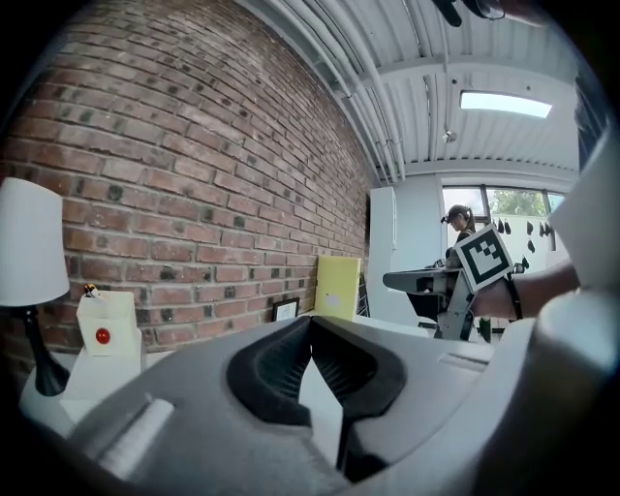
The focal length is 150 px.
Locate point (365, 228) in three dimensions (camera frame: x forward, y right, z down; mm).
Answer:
(1628, 657, -219)

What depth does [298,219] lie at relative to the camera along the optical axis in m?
0.697

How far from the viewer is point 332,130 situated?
3.181 feet

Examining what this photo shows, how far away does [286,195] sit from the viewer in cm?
62.1

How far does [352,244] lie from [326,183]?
1.991ft

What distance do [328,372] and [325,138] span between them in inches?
45.69

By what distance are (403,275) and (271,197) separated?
526 millimetres

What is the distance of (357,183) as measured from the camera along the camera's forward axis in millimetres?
1404

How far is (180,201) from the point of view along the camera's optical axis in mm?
307

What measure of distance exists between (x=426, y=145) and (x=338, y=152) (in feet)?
6.495

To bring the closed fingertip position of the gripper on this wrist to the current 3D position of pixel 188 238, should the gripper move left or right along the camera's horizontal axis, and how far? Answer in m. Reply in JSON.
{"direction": "left", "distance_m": 0.336}

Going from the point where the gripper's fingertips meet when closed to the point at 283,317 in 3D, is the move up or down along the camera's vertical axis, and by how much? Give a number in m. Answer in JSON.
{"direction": "down", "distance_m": 0.247}

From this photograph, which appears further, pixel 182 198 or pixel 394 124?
pixel 394 124

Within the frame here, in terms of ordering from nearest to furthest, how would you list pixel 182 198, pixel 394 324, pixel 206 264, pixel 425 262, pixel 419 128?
pixel 182 198 → pixel 206 264 → pixel 394 324 → pixel 419 128 → pixel 425 262

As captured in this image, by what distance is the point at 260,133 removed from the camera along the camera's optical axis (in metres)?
0.482

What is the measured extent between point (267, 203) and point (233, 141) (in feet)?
0.845

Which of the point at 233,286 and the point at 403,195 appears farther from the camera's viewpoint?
the point at 403,195

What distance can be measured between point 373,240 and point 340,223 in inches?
27.17

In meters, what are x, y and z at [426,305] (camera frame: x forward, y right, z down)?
(0.197, 0.197, 0.099)

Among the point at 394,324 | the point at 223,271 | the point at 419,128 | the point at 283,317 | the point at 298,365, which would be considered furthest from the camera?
the point at 419,128

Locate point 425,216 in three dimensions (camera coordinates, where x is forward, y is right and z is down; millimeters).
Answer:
(2114, 2017, -528)

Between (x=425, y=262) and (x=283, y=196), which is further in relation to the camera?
(x=425, y=262)

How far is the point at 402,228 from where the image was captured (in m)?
2.318

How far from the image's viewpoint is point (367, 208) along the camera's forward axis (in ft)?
5.576

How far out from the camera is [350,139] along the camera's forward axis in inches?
49.90

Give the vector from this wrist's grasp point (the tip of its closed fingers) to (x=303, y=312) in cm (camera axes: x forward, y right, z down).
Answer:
(63.8, -3.7, 30.0)

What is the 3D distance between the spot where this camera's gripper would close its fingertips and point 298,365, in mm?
42
